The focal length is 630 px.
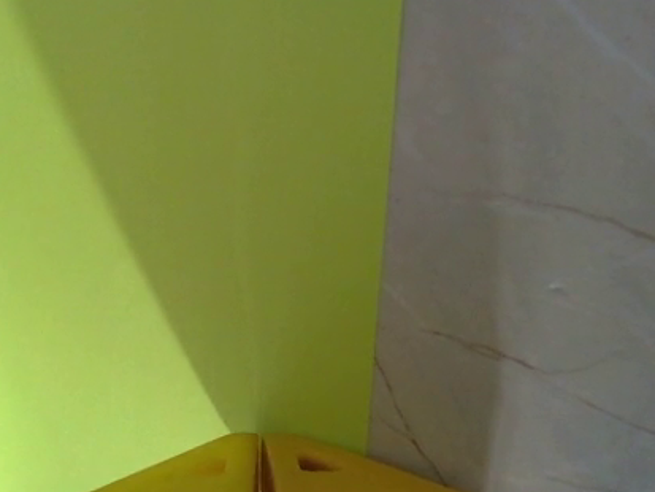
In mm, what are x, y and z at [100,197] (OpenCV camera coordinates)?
(-32, -7, 84)

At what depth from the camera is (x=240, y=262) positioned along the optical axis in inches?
3.08

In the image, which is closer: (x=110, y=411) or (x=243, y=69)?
(x=243, y=69)

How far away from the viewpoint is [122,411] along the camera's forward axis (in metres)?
0.10

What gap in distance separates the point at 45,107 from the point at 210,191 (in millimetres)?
27

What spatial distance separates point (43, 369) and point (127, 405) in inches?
0.69

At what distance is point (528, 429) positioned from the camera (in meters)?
0.07

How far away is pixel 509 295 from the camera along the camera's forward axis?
0.06 metres

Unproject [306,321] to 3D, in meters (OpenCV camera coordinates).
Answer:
(-0.003, 0.009, 0.077)

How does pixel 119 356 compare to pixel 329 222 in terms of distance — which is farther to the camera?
pixel 119 356

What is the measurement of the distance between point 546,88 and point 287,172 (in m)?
0.03

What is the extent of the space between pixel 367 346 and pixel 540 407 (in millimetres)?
19

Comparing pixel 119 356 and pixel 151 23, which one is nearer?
pixel 151 23

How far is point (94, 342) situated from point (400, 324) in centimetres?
5.2

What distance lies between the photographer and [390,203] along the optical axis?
67 millimetres

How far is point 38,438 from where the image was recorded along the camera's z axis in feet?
0.36

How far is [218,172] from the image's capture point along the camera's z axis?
0.245 feet

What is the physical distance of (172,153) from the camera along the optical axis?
0.08 m

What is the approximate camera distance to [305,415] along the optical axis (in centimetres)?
8.3

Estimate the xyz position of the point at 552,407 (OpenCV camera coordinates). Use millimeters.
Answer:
(22, 16, 65)

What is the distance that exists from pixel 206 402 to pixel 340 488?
2.6 centimetres
